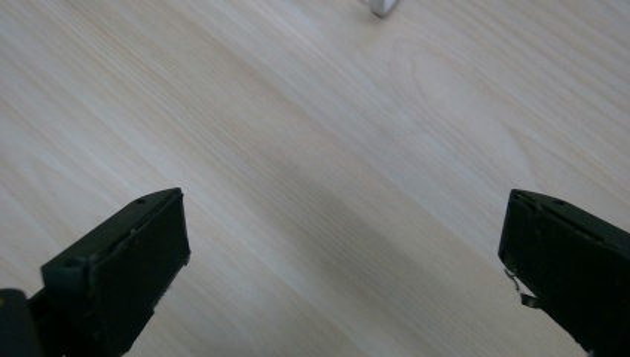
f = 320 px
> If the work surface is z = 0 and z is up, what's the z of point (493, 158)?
0.000 m
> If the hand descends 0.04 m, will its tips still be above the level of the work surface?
yes
